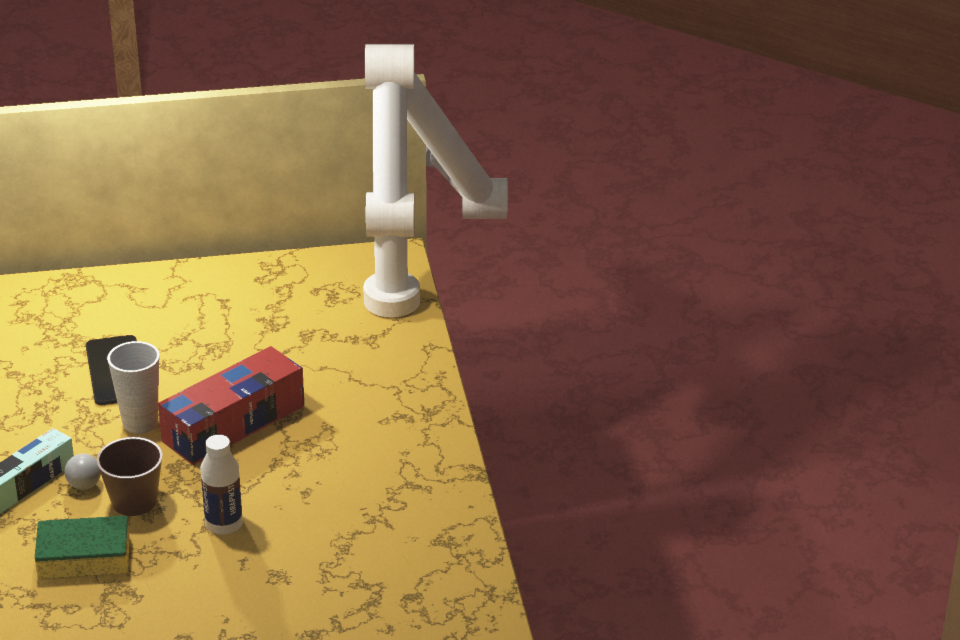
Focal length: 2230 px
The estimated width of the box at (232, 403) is 10 centimeters.
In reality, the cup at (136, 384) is 6 centimeters wide.
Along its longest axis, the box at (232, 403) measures 22 centimeters.
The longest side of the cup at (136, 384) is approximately 12 centimeters.
